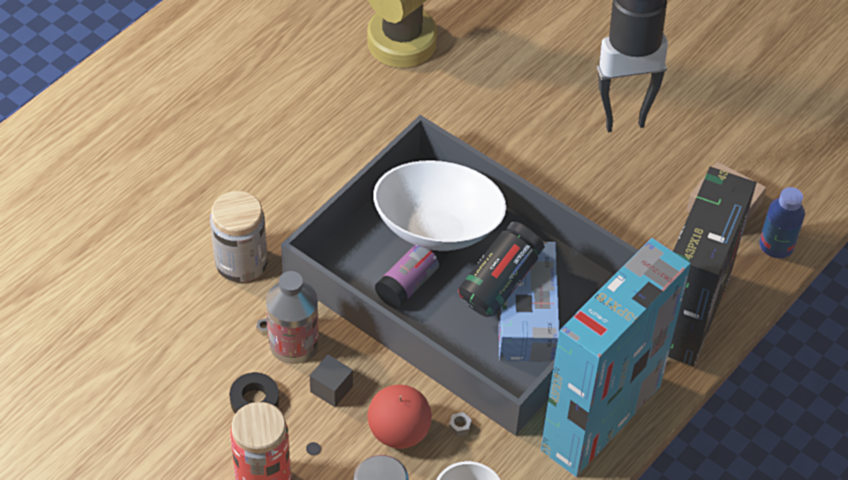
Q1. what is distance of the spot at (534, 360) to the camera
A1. About 7.9 feet

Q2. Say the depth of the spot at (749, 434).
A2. About 10.7 feet

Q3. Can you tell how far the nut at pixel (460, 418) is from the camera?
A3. About 7.7 feet

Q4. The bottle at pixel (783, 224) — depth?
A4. About 8.1 feet

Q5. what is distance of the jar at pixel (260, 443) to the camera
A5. About 7.1 feet

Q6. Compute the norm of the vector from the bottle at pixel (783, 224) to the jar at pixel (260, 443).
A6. About 2.6 feet

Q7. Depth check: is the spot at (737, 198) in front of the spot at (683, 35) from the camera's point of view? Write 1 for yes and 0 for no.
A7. 1

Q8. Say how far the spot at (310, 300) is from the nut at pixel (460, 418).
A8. About 0.8 feet

